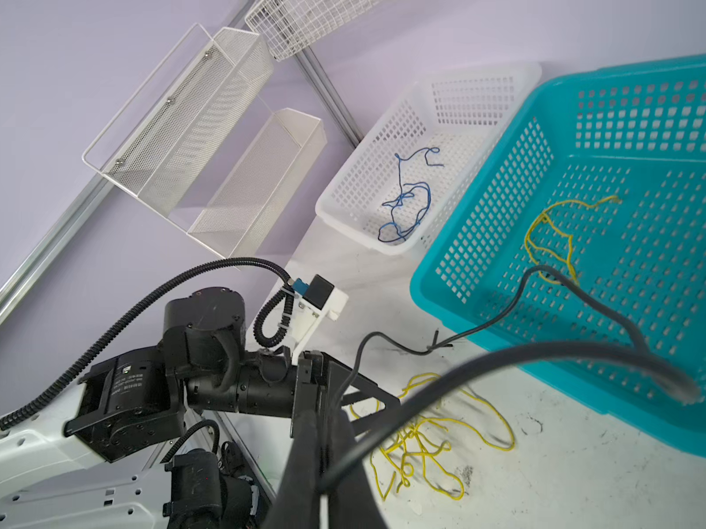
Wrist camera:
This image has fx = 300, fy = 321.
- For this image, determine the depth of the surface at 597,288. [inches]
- about 14.7 inches
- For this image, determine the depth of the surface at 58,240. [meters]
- about 0.442 meters
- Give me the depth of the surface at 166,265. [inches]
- about 22.9 inches
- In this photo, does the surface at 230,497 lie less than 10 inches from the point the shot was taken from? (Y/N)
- N
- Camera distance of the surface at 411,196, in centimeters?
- about 59.9 centimeters
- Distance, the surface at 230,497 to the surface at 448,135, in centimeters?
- about 70.8 centimeters
